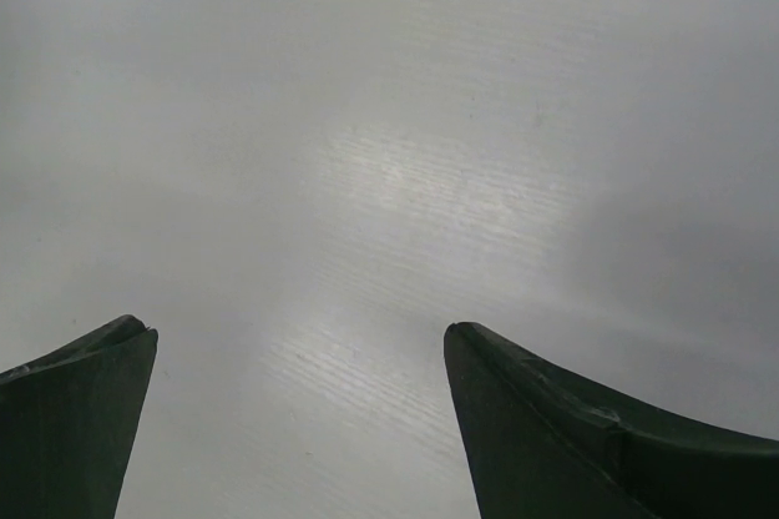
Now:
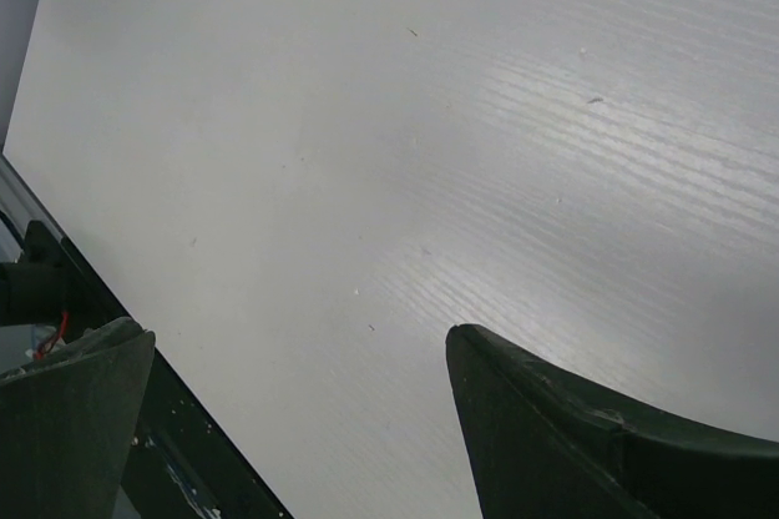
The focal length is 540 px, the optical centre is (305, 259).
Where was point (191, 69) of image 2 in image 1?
out of view
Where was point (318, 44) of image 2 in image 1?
hidden
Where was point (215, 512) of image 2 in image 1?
out of view
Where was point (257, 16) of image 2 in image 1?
[33, 333]
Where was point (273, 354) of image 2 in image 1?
out of view
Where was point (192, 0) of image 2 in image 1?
out of view
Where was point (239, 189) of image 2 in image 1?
hidden
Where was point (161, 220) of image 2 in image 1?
out of view
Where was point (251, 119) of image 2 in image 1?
hidden
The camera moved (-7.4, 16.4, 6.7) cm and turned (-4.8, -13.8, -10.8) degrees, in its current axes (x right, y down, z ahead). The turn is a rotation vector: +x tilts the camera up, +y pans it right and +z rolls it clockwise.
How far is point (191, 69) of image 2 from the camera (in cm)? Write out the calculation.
Match in image 1: out of view, so can't triangulate
Estimated depth ≈ 43.3 cm
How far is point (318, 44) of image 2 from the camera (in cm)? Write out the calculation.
Match in image 1: hidden, so can't triangulate
Estimated depth ≈ 34.7 cm
